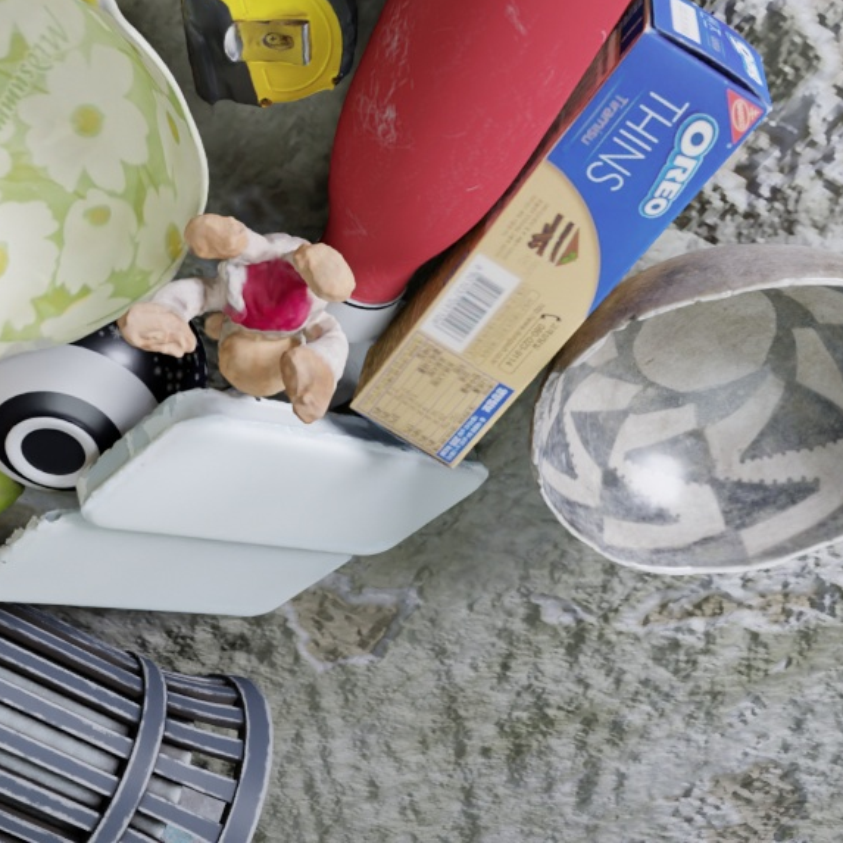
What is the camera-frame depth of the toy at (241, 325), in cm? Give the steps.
Edges: (123, 314), (330, 407)
Real size across the view ≈ 9.0 cm
Apparent size = sqrt((330 - 123)^2 + (407 - 314)^2) = 227 px
Focal length ≈ 1350 px
Distance = focal length * real size / apparent size = 1350 * 9.0 / 227 = 53.5 cm
